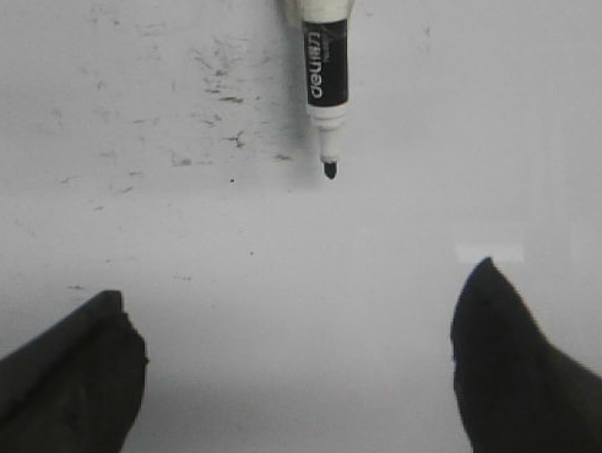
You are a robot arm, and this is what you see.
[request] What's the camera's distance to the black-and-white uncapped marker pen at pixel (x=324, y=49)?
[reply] Somewhere near 0.19m.
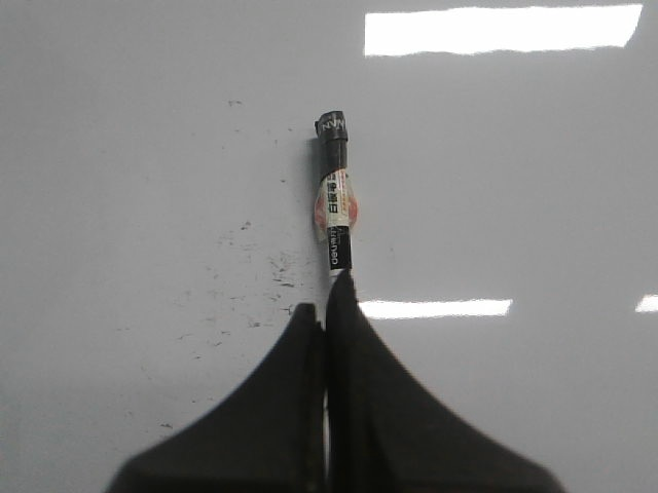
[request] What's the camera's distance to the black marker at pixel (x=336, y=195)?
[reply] Somewhere near 0.33m.
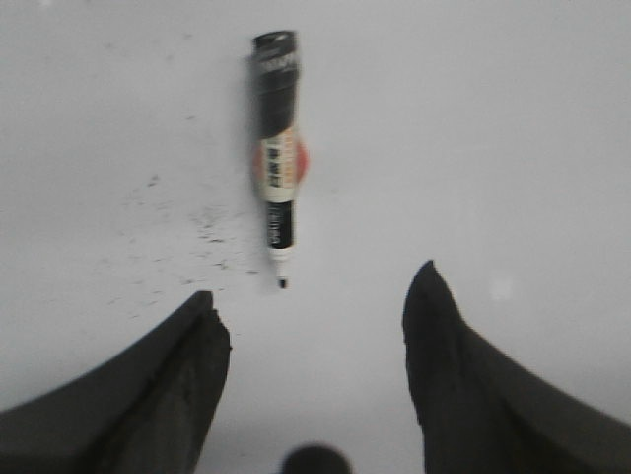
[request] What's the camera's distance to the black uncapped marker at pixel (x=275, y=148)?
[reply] Somewhere near 0.24m.
